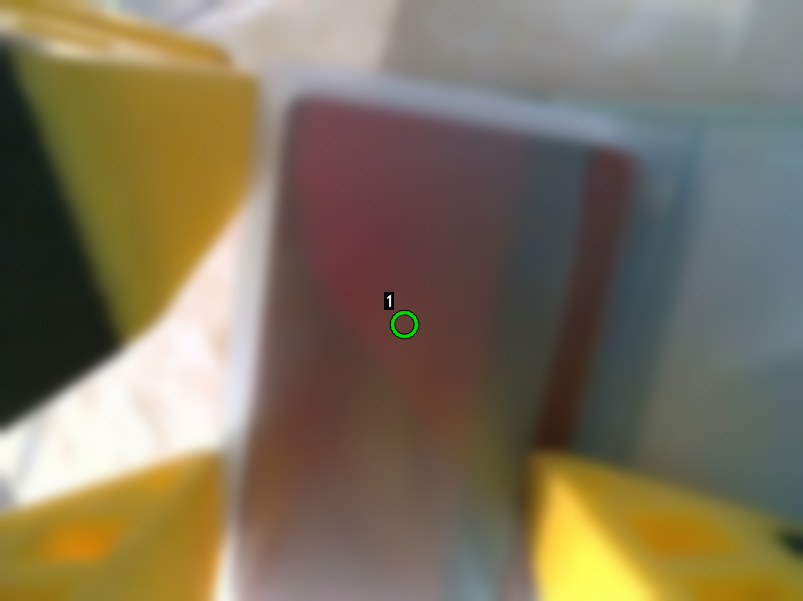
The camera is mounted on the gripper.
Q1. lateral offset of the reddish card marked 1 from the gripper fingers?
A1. 0.004 m right

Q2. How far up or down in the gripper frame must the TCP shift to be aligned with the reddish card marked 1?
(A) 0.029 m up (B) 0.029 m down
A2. (A)

